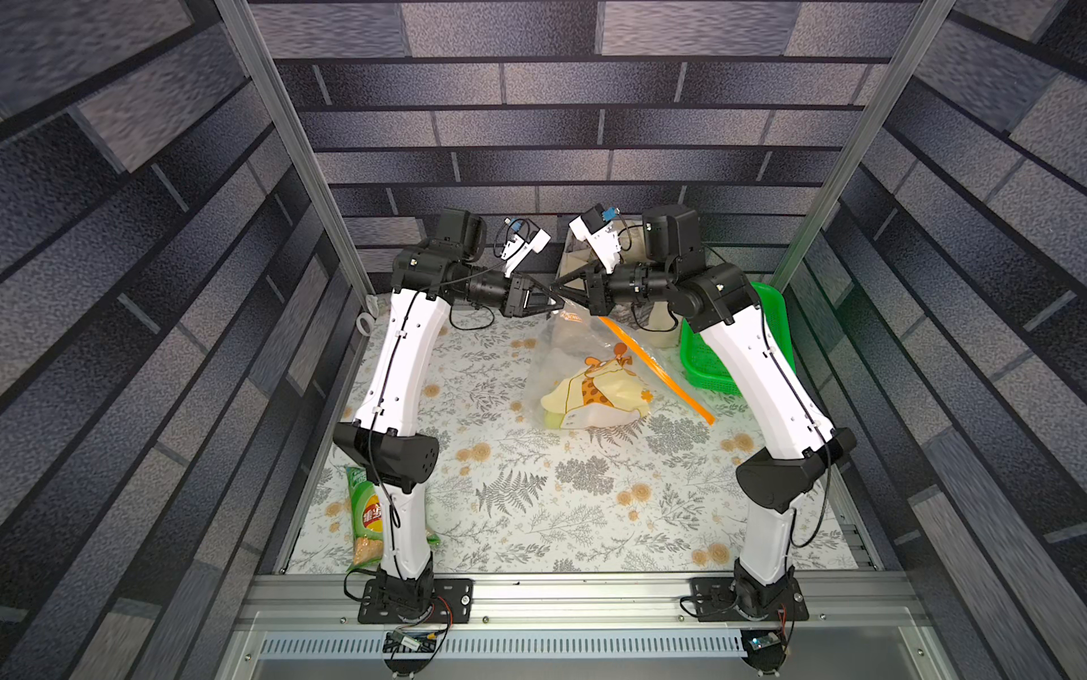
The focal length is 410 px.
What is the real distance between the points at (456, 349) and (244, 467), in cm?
53.3
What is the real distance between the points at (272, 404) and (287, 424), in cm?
7.7
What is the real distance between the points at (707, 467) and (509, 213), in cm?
76.8
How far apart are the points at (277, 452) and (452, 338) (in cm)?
49.0
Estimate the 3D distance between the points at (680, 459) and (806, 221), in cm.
67.0
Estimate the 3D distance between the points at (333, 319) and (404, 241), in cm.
27.4
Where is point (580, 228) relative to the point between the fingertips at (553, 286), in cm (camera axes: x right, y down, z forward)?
3.6, -6.9, -8.4
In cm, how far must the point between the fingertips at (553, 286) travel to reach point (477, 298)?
12.4
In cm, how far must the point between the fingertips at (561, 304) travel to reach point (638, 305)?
13.0
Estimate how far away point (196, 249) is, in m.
0.638
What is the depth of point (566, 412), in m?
0.885
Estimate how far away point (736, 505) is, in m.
0.869
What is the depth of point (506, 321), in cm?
120.2
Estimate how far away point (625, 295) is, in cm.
58.3
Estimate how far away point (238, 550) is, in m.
0.735
